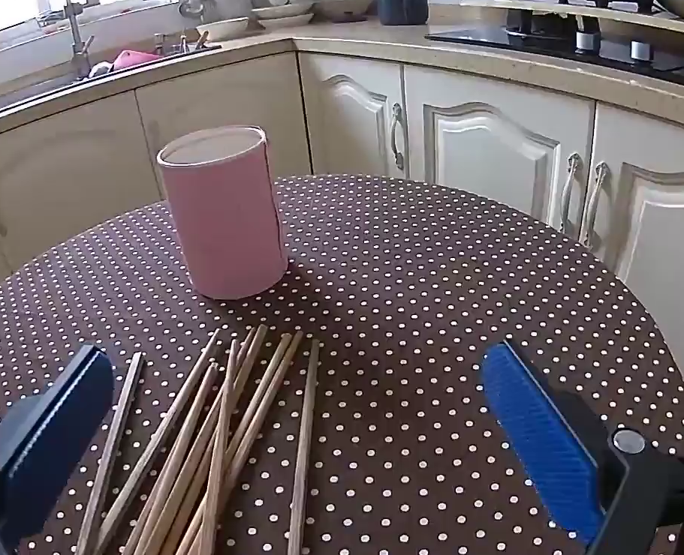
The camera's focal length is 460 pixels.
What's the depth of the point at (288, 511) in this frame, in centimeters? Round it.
Estimated at 20 cm.
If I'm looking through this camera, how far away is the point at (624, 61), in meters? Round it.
That's 0.55 m.
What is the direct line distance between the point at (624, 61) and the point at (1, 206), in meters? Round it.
Roughly 1.26 m.
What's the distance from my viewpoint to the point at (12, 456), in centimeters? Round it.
About 6 cm.
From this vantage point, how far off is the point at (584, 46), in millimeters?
Depth: 600 mm.
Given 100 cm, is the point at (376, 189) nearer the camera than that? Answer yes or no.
Yes.
